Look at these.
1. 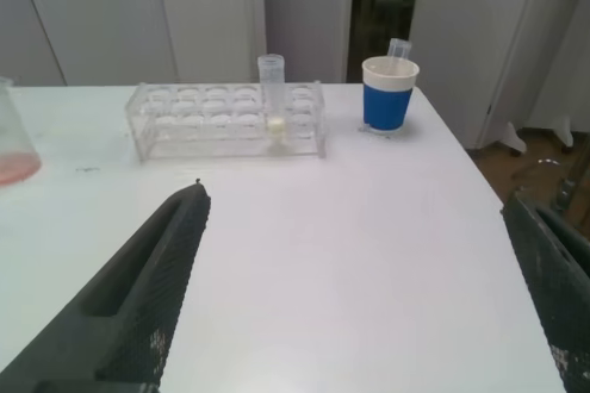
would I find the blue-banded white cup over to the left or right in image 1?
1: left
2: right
2: right
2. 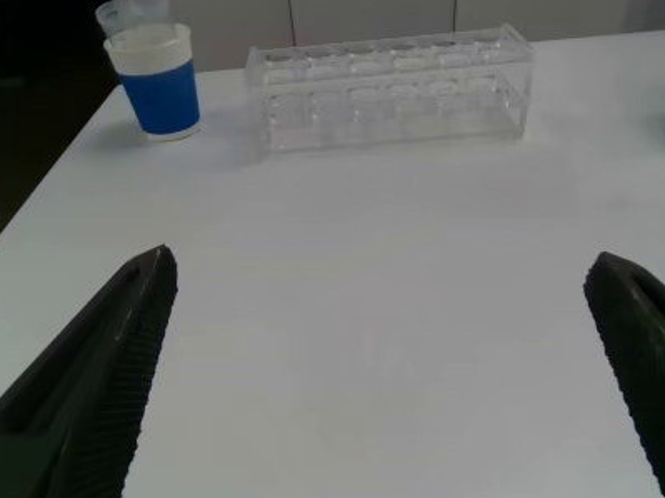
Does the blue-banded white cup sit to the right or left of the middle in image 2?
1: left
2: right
1: left
